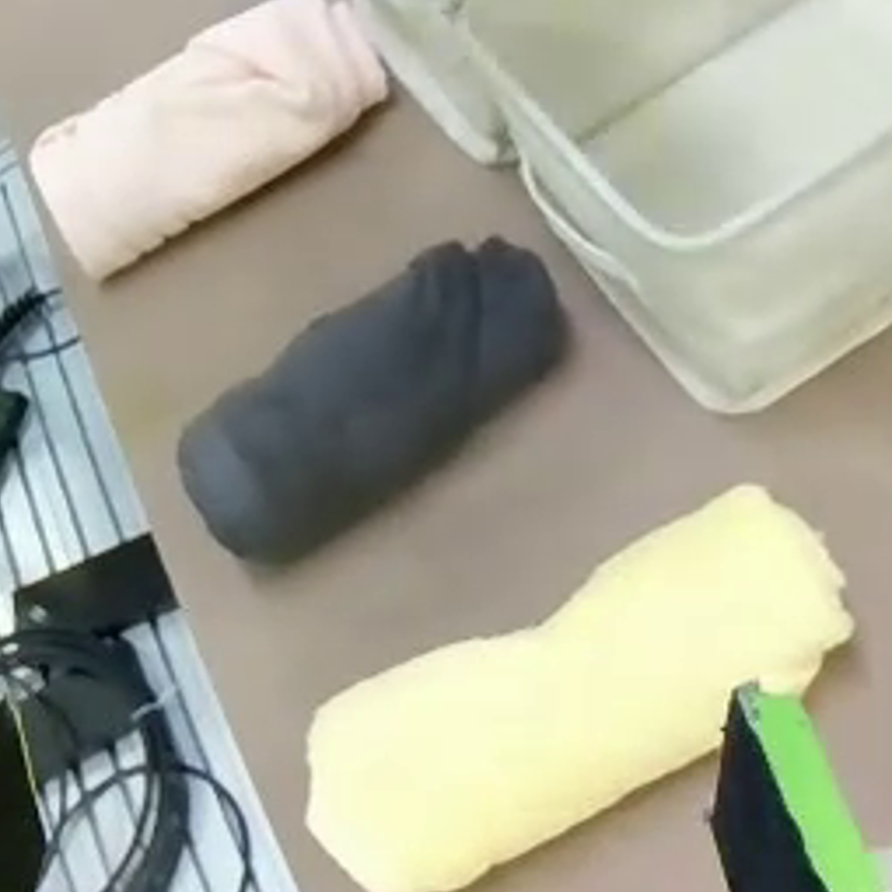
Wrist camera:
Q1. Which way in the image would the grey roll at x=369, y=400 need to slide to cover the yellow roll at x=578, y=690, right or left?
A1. Right

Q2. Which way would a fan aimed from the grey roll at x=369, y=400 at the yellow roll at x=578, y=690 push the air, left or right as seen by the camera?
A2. Right

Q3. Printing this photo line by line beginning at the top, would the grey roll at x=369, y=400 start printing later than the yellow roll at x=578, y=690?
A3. No

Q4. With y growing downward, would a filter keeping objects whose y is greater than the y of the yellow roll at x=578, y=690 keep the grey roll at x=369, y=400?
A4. No

